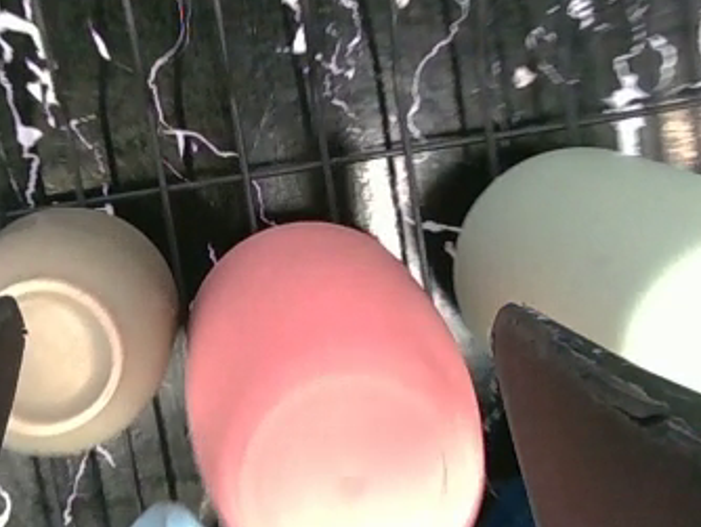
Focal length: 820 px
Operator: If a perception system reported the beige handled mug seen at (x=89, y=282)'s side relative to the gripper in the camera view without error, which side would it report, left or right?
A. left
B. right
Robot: A
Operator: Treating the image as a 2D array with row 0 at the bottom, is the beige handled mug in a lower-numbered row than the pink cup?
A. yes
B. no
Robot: B
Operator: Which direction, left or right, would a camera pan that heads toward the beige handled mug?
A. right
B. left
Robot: B
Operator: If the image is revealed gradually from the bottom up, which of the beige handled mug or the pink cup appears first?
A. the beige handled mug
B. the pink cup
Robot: B
